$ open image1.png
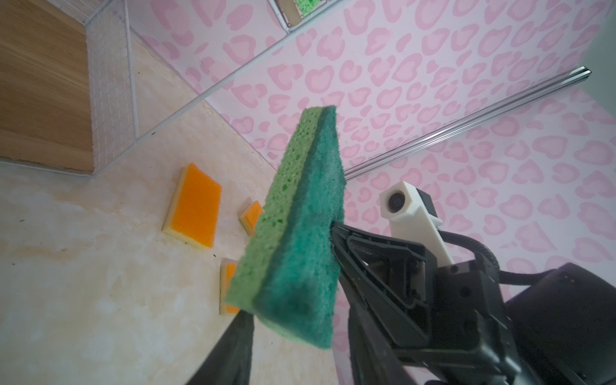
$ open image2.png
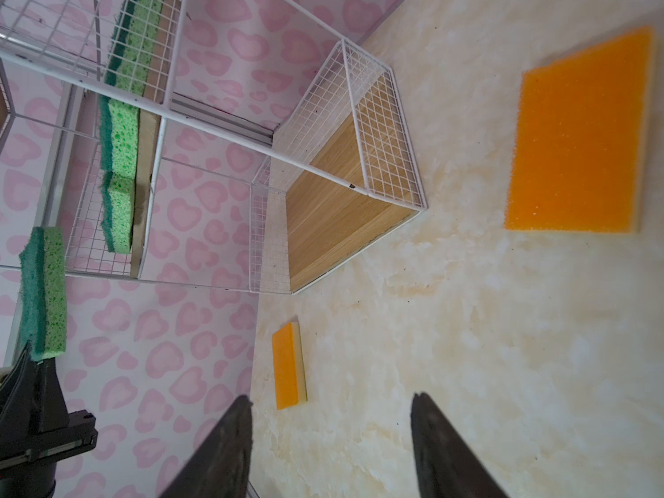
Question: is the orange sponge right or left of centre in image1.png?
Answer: Left

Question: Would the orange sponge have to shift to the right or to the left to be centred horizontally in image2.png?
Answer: Left

